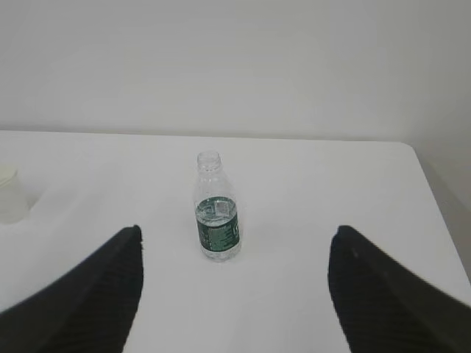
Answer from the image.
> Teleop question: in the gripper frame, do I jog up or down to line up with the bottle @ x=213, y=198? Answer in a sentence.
In the end effector's frame, pointing straight at the bottle @ x=213, y=198 requires the gripper to move down.
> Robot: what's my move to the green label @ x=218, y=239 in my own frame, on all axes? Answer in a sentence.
That's 1.6 cm left, 22.9 cm down and 31.2 cm forward.
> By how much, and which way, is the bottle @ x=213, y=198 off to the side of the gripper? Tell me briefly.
2.1 cm left or so.
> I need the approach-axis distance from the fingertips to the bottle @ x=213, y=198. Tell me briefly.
Close to 31.6 cm.
